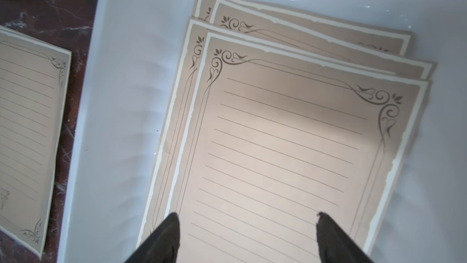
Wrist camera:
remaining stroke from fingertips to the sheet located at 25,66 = 18.0 centimetres.
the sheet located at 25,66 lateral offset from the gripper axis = 29.0 centimetres to the left.
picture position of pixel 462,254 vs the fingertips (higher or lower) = Lower.
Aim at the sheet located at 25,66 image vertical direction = Up.
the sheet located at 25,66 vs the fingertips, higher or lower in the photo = Higher.
